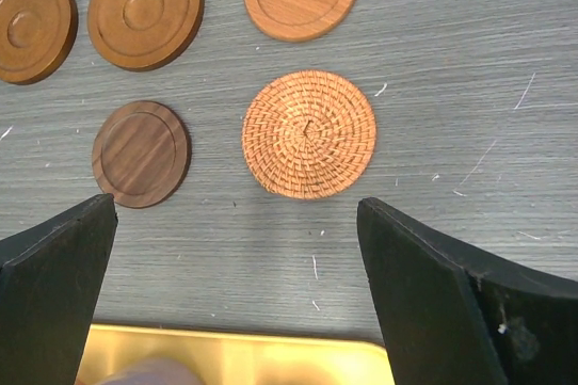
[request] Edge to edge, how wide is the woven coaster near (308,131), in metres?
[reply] About 0.098 metres, judging by the image.
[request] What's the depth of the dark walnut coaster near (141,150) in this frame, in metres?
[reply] Depth: 0.346 metres.
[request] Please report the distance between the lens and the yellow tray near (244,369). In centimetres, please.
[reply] Depth: 29.8 centimetres.
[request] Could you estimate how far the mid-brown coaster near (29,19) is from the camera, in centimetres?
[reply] The camera is 40.1 centimetres from the mid-brown coaster near (29,19).
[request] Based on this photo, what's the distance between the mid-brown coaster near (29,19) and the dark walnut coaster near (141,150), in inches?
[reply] Straight line: 7.3 inches.
